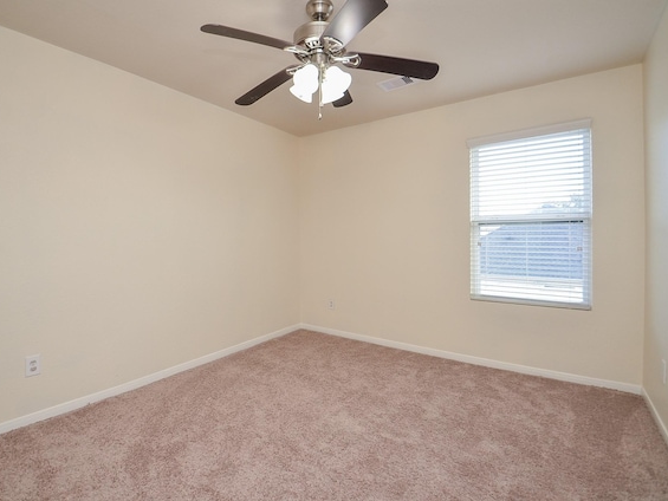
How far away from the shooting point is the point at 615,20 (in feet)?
6.53

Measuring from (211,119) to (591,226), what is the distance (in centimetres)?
340

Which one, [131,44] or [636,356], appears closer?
[131,44]

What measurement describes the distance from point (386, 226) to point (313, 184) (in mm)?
1128

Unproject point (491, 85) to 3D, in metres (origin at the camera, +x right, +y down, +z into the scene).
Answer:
(1.31, -1.39, 2.83)

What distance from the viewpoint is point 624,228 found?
8.39 feet

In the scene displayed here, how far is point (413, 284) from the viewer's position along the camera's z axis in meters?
3.50

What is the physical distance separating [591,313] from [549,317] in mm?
283

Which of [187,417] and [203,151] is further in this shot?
[203,151]

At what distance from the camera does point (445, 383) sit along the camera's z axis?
2.74 metres

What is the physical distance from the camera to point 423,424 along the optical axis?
214 centimetres

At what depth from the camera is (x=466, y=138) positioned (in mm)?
3151

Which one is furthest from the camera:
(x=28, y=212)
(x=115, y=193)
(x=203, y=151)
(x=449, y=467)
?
(x=203, y=151)

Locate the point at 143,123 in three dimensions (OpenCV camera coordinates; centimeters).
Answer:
(-156, -104, 265)

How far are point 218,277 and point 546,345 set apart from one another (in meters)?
3.03

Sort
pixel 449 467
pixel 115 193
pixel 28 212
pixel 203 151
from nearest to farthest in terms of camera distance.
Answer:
pixel 449 467 → pixel 28 212 → pixel 115 193 → pixel 203 151

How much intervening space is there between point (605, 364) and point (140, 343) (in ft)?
12.1

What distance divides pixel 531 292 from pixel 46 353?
3.69 metres

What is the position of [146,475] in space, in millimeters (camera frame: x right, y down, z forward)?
(-947, 1131, 1633)

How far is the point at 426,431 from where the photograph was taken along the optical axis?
2061 millimetres

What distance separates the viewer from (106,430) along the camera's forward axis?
2004mm

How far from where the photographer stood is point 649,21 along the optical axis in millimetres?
2008

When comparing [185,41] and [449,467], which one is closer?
[449,467]
